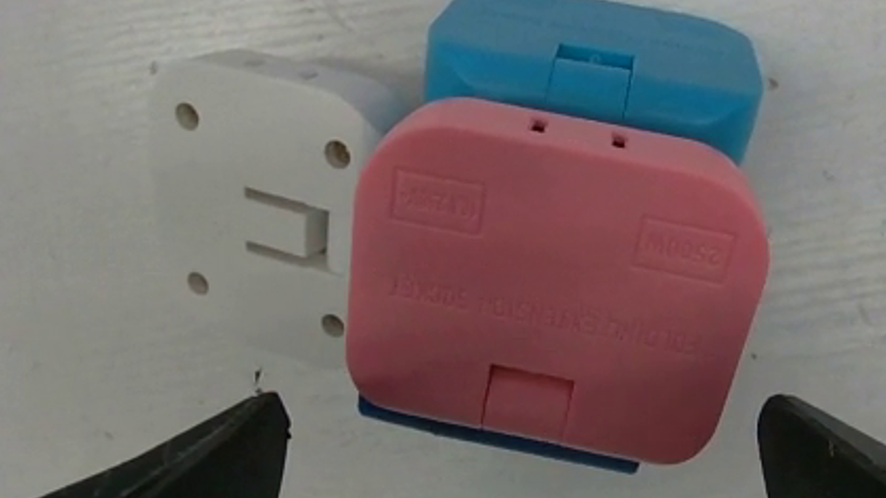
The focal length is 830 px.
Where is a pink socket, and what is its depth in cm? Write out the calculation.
Location: (557, 283)
Endpoints: (355, 241), (751, 317)
Apparent span = sqrt((751 - 355)^2 + (317 - 241)^2) = 403 px
Actual span ≈ 6.3 cm
Depth = focal length * actual span / apparent span = 830 * 6.3 / 403 = 13.0 cm
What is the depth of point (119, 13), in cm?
20.6
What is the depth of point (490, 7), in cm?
17.0
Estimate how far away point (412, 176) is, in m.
0.125
